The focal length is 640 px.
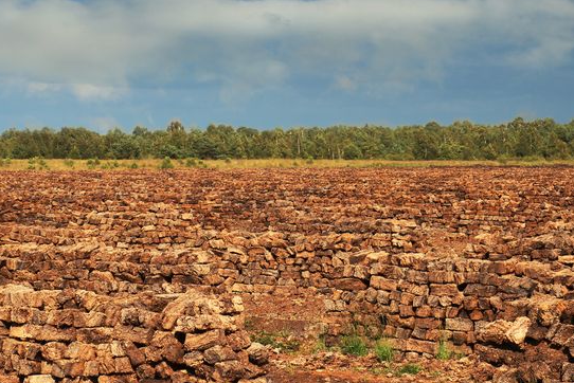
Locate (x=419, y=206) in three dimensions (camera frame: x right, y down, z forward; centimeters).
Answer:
(670, 78, 3301)

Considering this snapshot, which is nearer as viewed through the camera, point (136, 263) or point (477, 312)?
point (477, 312)

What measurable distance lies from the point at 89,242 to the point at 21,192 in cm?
2548

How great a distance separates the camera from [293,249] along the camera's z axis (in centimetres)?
2033

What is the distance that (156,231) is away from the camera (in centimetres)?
2392

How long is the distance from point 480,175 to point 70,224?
4779 centimetres

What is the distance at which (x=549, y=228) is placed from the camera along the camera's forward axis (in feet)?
86.2

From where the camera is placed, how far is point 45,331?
9.15m

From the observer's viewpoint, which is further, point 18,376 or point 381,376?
point 381,376

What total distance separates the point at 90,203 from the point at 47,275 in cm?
1797

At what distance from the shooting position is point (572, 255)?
65.6ft

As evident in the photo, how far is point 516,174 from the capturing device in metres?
66.5

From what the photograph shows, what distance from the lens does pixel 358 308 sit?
1529 centimetres

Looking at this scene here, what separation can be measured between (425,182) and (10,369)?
1859 inches

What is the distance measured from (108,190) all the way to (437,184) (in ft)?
81.8

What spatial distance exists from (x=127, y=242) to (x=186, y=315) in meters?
14.8

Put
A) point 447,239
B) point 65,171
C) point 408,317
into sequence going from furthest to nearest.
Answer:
point 65,171, point 447,239, point 408,317

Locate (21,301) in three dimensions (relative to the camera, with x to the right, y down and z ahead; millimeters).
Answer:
(-4102, 1698, 9560)

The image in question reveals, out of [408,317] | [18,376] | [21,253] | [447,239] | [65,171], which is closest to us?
[18,376]

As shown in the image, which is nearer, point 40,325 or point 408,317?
point 40,325

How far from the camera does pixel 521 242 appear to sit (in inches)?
817

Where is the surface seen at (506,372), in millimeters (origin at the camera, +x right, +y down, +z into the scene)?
(3479, 2894, 10498)

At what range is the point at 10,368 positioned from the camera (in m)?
9.05
